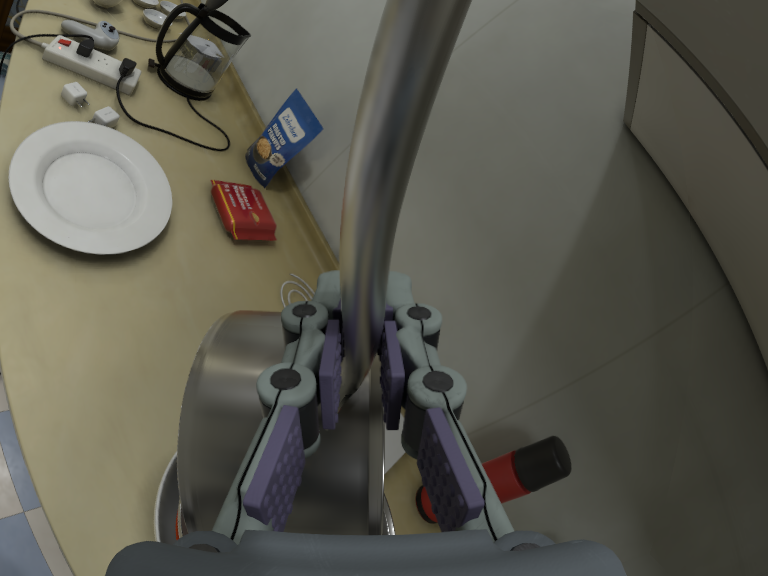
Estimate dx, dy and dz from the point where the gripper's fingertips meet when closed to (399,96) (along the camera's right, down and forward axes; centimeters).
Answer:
(1.0, -4.2, -8.2)

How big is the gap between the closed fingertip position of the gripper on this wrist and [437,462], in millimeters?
69

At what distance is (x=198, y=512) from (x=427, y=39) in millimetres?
188

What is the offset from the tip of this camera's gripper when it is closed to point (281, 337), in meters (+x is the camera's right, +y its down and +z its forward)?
(-0.043, 0.013, 0.050)

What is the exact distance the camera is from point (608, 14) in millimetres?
479

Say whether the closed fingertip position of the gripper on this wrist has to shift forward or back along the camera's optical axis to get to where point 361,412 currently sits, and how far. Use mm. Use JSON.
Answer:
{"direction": "forward", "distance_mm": 23}

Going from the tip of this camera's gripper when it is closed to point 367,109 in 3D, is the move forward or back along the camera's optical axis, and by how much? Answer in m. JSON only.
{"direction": "back", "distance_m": 0.077}

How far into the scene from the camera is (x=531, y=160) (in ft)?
1.920

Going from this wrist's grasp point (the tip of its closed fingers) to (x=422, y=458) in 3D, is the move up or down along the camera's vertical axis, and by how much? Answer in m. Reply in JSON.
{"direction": "down", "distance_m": 0.030}

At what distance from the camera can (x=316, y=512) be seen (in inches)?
5.75

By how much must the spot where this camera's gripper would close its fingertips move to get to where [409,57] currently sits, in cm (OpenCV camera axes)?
(1.2, -4.6, -8.8)

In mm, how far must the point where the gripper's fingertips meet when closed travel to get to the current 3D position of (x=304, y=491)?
78

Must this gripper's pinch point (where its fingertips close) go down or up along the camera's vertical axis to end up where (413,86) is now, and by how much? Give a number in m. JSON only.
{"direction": "up", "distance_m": 0.043}

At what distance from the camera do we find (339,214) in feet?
2.579

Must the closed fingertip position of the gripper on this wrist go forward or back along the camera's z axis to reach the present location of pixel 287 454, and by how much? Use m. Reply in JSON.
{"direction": "back", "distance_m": 0.062}

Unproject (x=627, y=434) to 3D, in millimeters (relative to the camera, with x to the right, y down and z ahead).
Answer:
(398, 239, 527)

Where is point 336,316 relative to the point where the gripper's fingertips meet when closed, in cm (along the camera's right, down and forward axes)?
(-0.7, -0.3, -1.4)

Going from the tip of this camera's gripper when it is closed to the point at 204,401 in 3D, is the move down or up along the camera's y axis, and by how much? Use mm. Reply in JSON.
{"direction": "down", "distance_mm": 39}
